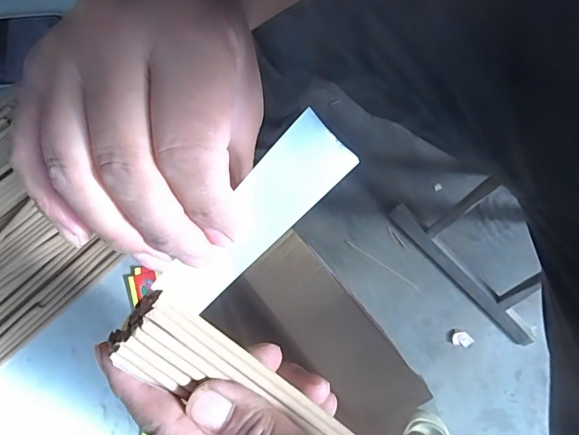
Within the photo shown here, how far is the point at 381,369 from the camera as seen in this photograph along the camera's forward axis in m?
0.497

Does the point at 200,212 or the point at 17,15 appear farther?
the point at 17,15

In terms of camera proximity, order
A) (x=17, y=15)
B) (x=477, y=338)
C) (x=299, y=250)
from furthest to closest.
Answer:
(x=477, y=338) > (x=299, y=250) > (x=17, y=15)

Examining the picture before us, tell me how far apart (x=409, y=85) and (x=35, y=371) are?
424 mm

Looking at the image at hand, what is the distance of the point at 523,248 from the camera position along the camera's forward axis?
0.820m

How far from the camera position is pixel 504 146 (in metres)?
0.440

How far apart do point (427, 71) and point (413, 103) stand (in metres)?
0.032

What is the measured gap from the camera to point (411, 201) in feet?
2.820

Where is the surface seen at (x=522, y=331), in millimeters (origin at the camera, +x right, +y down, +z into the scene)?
(398, 196, 772)

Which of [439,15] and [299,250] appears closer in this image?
[439,15]

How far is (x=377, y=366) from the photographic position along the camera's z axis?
19.58 inches

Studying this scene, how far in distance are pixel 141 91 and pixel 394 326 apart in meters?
0.728

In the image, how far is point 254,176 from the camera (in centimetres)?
15.8

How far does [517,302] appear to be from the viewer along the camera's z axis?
0.755 metres

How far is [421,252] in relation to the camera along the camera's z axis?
0.808 meters

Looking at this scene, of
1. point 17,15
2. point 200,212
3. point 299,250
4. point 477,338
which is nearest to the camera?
point 200,212

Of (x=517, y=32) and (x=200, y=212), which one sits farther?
(x=517, y=32)

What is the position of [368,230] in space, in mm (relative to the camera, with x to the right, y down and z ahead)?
(147, 25, 817)

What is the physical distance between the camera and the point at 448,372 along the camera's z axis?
75.5 centimetres

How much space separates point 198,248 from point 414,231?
2.284ft

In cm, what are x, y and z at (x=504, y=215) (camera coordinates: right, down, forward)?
(40.8, -0.3, 85.3)

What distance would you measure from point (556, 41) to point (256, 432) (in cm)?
42.9

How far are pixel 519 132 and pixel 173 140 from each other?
40.1 cm
